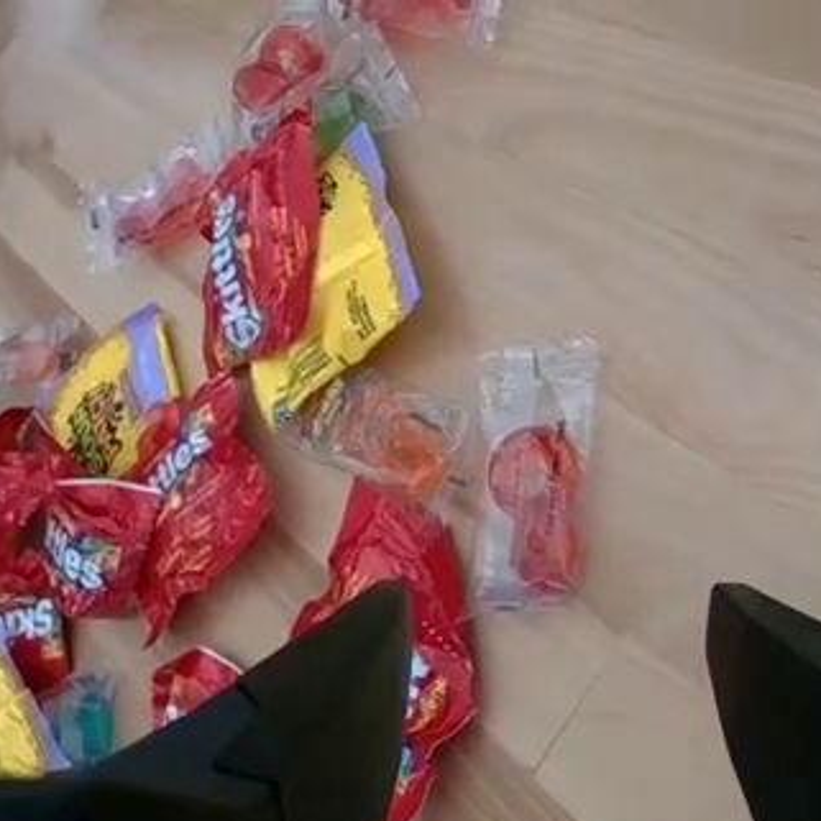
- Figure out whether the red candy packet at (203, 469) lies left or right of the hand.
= left
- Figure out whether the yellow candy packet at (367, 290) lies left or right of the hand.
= left
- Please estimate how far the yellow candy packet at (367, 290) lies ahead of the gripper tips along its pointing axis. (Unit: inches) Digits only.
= 6.6
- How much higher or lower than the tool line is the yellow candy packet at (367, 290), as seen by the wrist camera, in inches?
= up by 0.6
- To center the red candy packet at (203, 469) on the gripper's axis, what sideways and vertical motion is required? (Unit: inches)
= left by 4.3, down by 1.8
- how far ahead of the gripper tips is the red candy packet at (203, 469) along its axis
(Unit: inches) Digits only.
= 6.7
